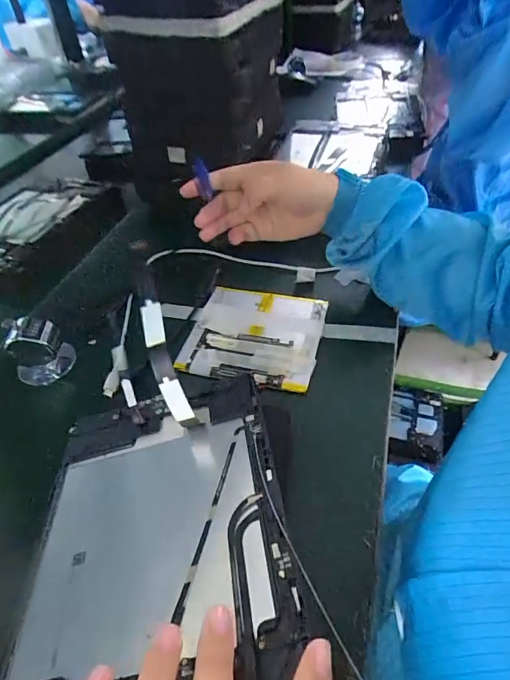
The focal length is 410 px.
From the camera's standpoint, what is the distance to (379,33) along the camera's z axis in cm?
116.6

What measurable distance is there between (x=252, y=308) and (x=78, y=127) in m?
0.903

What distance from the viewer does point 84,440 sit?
1.014ft

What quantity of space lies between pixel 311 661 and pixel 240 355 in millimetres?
260

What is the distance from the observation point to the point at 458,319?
0.401 meters

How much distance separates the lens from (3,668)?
0.196m

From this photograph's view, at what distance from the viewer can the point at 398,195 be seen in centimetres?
36.4

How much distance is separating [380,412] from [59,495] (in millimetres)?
247

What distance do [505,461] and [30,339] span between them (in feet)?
1.216

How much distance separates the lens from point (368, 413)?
0.341 metres

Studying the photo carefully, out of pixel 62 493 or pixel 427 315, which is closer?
pixel 62 493

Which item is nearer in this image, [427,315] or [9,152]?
[427,315]

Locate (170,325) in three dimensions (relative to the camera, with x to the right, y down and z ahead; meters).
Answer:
(-0.091, -0.015, 0.440)

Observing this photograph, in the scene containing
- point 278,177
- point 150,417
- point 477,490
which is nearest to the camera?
point 477,490

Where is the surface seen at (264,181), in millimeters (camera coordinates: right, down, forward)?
(9, -138, 356)

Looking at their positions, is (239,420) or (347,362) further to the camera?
(347,362)

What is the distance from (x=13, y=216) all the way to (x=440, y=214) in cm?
54.7

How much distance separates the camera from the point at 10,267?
0.503m

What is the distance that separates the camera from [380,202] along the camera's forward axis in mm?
366

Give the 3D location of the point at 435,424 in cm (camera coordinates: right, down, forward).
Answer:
(40.0, 18.8, 91.0)

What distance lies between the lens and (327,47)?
3.906 ft

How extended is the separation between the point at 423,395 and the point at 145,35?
0.860m

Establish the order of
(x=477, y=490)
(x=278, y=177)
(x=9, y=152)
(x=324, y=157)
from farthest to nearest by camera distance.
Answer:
(x=9, y=152) > (x=324, y=157) > (x=278, y=177) > (x=477, y=490)
